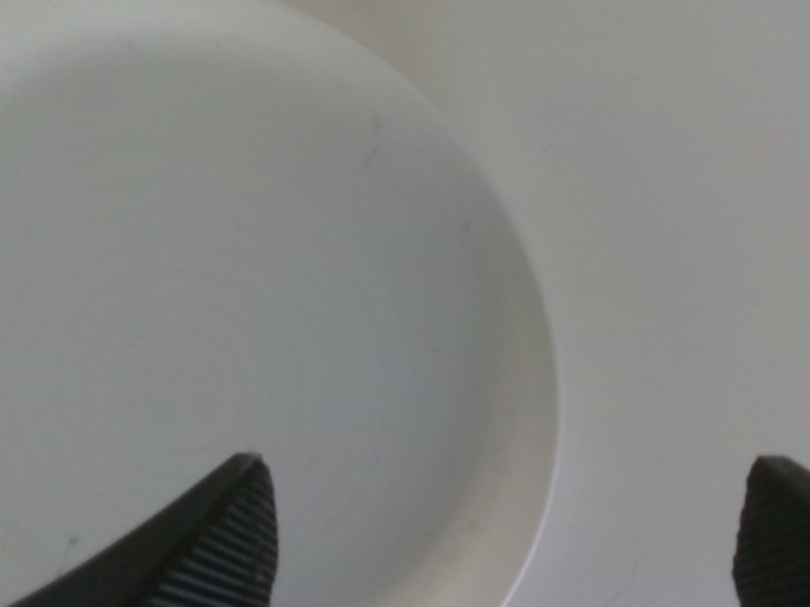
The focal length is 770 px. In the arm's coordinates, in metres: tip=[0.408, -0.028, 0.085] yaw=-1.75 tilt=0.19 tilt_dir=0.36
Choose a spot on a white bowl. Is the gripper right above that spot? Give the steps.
White bowl: at (225, 271)
Where the gripper would land: (521, 389)
Gap right in the picture ≈ -0.072 m
Gap up in the picture ≈ 0.026 m
Picture right, in the arm's axes = (cos(yaw), sin(yaw)) = (cos(-1.75), sin(-1.75)) = (-0.178, -0.984)
Picture up, in the arm's axes = (-sin(yaw), cos(yaw)) = (0.984, -0.178)
Move = gap right × picture right + gap up × picture up = -0.072 × (-0.178, -0.984) + 0.026 × (0.984, -0.178) = (0.038, 0.066) m
New position = tip + move = (0.408, -0.028) + (0.038, 0.066) = (0.446, 0.038) m
Length of the move = √(0.038² + 0.066²) = 0.076 m
Lined up (within 0.02 m)? 0.076 ≥ 0.02, so no
